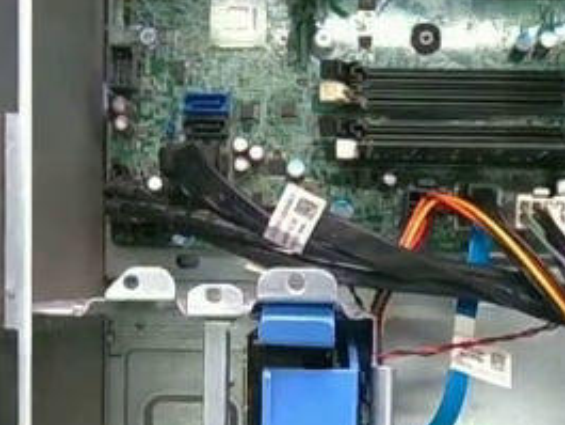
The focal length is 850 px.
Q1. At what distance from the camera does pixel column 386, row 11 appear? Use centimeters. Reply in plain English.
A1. The range from the camera to pixel column 386, row 11 is 33.5 centimeters.

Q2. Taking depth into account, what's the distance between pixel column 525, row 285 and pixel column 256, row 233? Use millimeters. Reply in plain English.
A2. Between pixel column 525, row 285 and pixel column 256, row 233, the distance is 91 millimeters.

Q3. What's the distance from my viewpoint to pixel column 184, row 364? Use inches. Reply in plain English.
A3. Relative to the camera, pixel column 184, row 364 sits at a depth of 13.3 inches.

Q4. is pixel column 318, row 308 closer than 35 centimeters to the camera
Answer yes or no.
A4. yes

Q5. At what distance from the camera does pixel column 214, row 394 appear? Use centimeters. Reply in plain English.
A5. The range from the camera to pixel column 214, row 394 is 18.8 centimeters.

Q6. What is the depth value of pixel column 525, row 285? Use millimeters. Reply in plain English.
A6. The z-distance from the camera to pixel column 525, row 285 is 278 millimeters.

